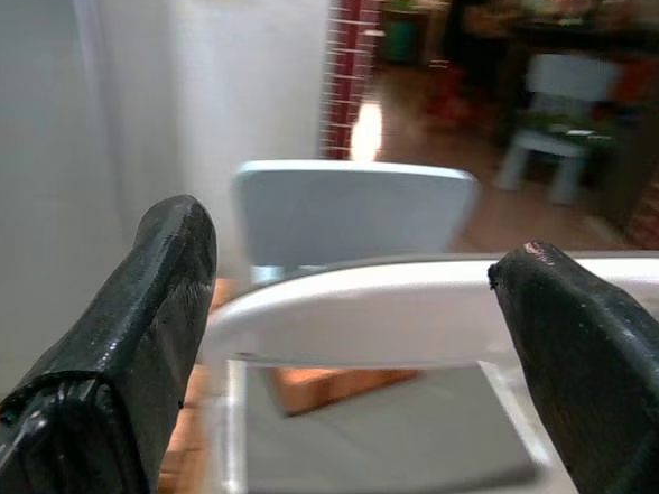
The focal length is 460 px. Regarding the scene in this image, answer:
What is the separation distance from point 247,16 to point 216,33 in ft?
0.218

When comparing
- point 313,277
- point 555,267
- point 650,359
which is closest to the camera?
point 650,359

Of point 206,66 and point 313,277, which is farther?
point 206,66

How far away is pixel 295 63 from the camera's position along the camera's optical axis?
2.885ft

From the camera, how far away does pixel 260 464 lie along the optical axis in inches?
18.13

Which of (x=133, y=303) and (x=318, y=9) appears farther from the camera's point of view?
(x=318, y=9)

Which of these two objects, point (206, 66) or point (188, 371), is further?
point (206, 66)

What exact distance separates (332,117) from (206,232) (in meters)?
0.878

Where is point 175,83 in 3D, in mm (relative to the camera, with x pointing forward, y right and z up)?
(889, -307, 326)

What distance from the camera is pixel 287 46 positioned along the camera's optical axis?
865 millimetres

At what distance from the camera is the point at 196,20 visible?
845 millimetres

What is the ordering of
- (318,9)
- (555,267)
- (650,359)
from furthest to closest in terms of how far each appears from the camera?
(318,9) > (555,267) > (650,359)

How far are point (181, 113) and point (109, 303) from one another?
3.086 feet

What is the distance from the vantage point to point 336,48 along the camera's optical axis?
0.865 m

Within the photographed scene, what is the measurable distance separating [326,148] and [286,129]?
0.094 metres

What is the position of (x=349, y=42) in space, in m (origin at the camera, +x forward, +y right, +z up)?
(0.860, 0.037, 0.392)

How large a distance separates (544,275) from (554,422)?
27 millimetres

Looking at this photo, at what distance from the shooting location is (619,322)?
0.069 meters

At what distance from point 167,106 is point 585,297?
3.041 ft

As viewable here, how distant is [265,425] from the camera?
49.6 centimetres

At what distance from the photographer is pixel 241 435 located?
481 mm

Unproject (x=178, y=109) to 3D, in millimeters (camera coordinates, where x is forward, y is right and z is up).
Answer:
(914, -308, 282)

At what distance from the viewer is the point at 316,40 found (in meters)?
0.862
